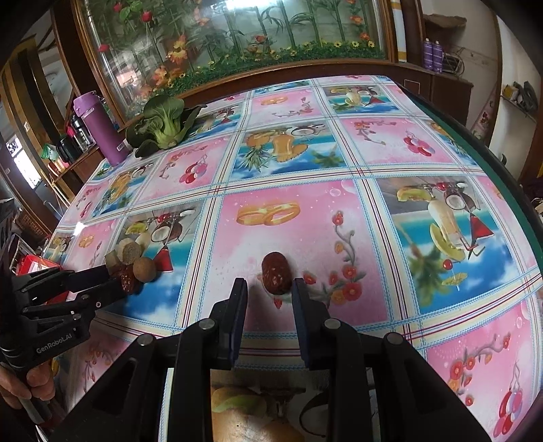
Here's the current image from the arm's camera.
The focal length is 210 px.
Q1. Give me the direct distance from the spot at pixel x=290, y=256 to the lone red date at x=276, y=277. In cm, please. A rough figure will do.
A1. 3 centimeters

Q2. Give the depth of the tablecloth at x=295, y=163 relative to the camera.
[1] 10 centimeters
[2] 21 centimeters
A2. 2

Q3. Estimate the distance from the camera to the spot at pixel x=247, y=145.
[1] 17 centimeters
[2] 26 centimeters
A3. 2

Q4. What is the distance between the camera and the lone red date at x=276, y=277?
[1] 8 centimeters
[2] 12 centimeters
A4. 2

Q5. If I drew a straight line from the tablecloth at x=295, y=163 to the spot at pixel x=395, y=387, how long would it be?
[1] 5 centimeters
[2] 21 centimeters
[3] 42 centimeters
[4] 10 centimeters
A5. 2

Q6. The spot at pixel x=395, y=387 is it farther from camera than the spot at pixel x=330, y=328?
[1] Yes
[2] No
A6. 2

